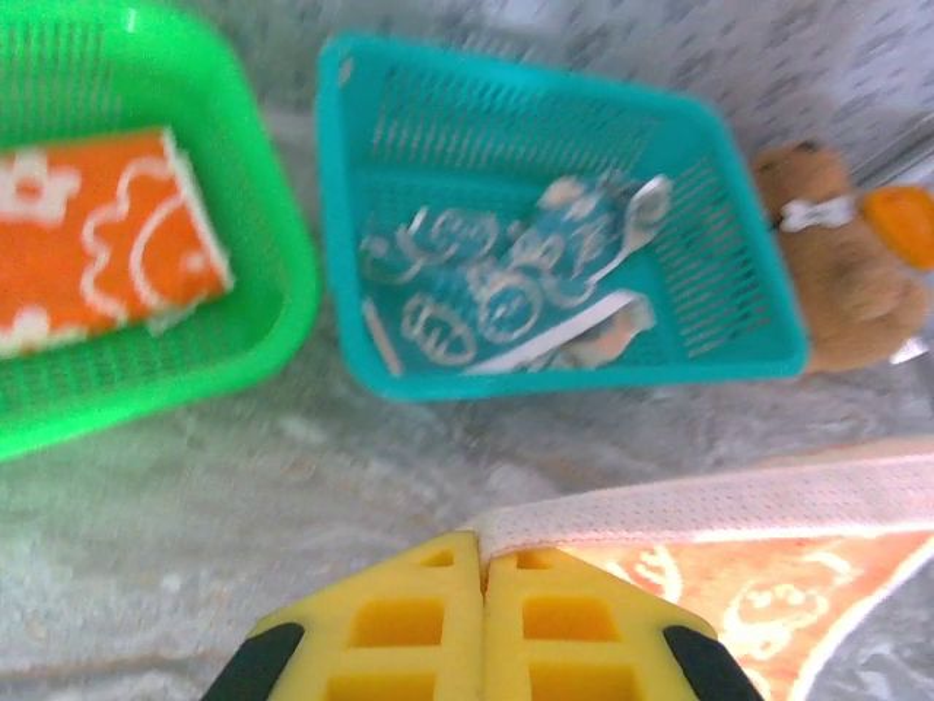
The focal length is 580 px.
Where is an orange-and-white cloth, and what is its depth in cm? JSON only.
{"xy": [108, 241], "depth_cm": 35.6}
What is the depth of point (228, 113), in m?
0.348
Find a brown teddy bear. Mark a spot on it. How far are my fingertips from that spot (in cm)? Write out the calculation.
Where the fingertips would meet: at (482, 567), depth ~ 9.3 cm
Brown teddy bear: at (864, 300), depth ~ 47.5 cm
Ahead = object depth - fingertip depth = 47.5 - 9.3 = 38.2 cm
Right of the fingertips ~ 32.6 cm
Down from the fingertips ~ -7.8 cm
Straight-line distance = sqrt(ahead**2 + right**2 + down**2) = sqrt(38.2**2 + 32.6**2 + (-7.8)**2) = 50.8 cm
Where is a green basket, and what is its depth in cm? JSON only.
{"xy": [95, 66], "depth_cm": 35.7}
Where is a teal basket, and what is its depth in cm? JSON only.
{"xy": [423, 124], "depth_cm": 45.5}
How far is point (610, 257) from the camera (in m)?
0.505
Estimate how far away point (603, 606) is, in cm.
6.9
